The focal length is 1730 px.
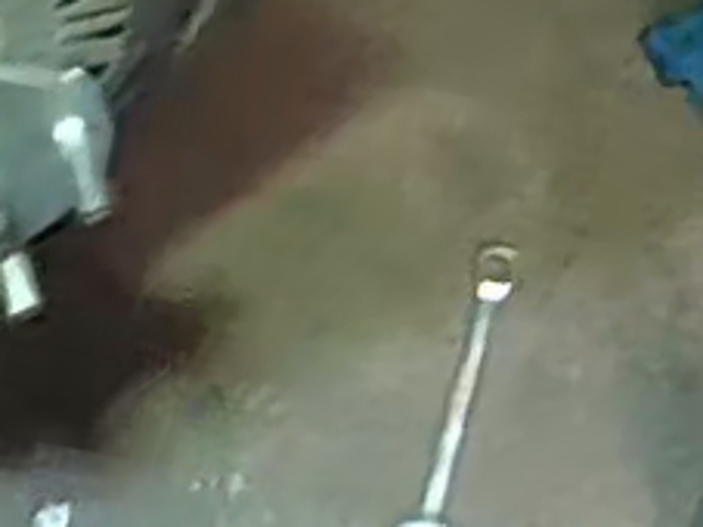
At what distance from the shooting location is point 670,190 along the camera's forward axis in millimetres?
1004

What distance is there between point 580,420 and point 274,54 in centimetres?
27.4

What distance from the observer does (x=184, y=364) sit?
0.967m

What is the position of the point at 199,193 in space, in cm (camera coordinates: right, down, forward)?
(-8.7, -4.0, 98.8)

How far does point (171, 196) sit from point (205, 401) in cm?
11.9

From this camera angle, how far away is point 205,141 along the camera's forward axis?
99.5 centimetres

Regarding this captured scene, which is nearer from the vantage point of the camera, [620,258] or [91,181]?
[91,181]

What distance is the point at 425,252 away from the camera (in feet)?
3.199

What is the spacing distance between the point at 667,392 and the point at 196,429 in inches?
10.17

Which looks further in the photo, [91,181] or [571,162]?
[571,162]

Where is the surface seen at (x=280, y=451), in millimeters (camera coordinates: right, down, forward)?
(-39, 102, 950)

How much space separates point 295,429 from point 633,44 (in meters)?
0.307

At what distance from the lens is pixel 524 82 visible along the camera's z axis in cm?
101.8

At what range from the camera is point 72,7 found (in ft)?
1.858

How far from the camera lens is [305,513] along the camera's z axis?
938 mm

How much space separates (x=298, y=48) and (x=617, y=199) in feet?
0.671

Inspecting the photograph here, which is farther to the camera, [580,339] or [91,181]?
[580,339]

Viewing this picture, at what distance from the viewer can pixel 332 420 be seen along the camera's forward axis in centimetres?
95.5

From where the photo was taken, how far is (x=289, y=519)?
93.7 centimetres

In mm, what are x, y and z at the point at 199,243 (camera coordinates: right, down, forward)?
(-86, -11, 982)

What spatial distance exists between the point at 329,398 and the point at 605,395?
151 millimetres
